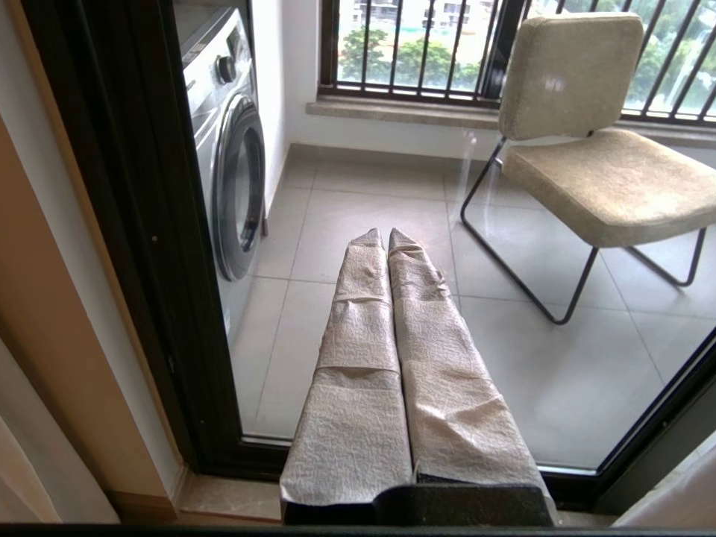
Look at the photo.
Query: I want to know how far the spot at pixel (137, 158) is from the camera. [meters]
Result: 0.656
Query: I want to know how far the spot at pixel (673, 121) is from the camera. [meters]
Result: 2.204
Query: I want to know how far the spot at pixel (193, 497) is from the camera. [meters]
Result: 1.108
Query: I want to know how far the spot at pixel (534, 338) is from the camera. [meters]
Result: 1.597
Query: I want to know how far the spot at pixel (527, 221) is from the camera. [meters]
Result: 2.021
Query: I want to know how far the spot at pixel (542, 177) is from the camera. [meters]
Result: 1.575
